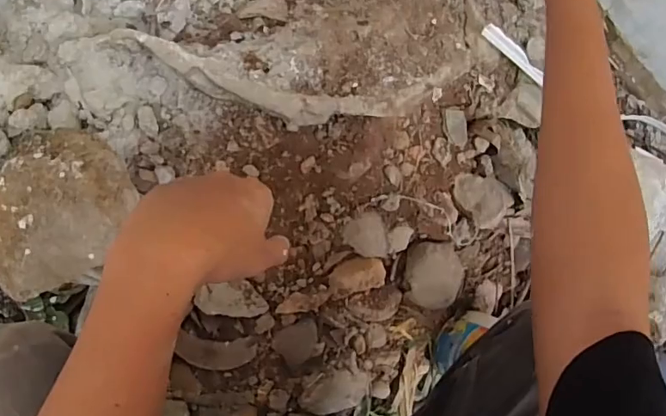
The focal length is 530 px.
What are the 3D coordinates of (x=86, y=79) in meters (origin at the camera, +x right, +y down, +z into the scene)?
(-0.282, -0.149, 0.551)

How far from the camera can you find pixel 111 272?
9.84 inches

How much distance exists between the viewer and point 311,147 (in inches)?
25.62

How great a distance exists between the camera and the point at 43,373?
0.866 feet

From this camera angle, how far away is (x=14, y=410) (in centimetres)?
24.6

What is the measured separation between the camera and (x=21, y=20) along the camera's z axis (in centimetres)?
54.8

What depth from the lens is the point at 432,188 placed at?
2.287 feet

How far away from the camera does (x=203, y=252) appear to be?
0.266 meters

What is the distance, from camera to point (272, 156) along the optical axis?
64.4 centimetres

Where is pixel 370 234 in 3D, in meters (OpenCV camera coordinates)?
(0.049, 0.034, 0.689)

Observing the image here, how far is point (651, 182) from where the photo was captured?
780 millimetres
